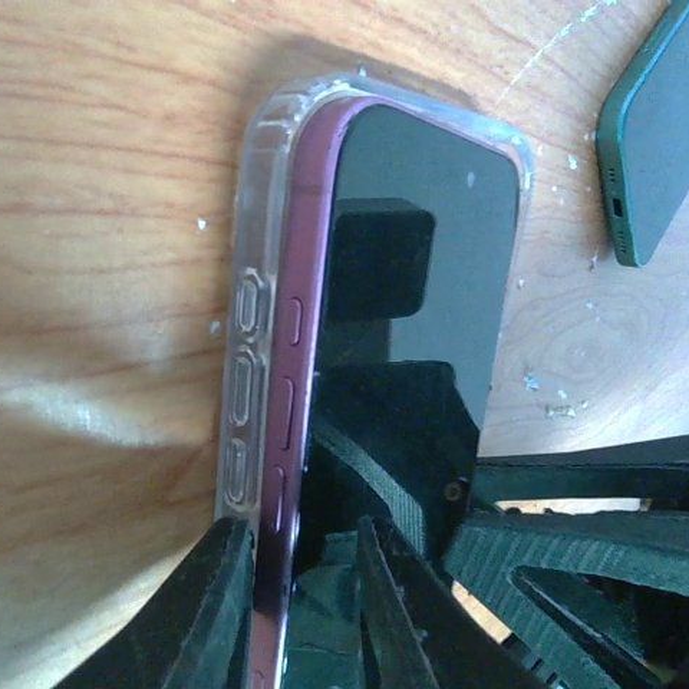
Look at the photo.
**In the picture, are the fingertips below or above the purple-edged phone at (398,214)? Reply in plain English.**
In the picture, the fingertips are below the purple-edged phone at (398,214).

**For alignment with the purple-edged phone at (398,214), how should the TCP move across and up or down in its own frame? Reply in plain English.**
Go 0.015 m to the right and 0.053 m up.

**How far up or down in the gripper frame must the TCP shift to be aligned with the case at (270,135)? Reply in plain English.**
You need 0.065 m up.

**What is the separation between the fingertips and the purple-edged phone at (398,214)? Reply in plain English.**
About 0.058 m straight-line.

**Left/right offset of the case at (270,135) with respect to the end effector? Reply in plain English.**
Roughly 0.005 m to the left.

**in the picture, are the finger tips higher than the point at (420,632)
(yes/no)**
Yes.

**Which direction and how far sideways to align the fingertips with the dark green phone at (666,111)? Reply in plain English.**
Best guess: 0.125 m to the right.

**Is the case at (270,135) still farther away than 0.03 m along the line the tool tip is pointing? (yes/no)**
No.

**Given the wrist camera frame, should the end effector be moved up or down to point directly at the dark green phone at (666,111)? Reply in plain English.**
Up, in the camera frame.

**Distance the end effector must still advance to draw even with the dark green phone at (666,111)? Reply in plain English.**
0.138 m from the fingertips.

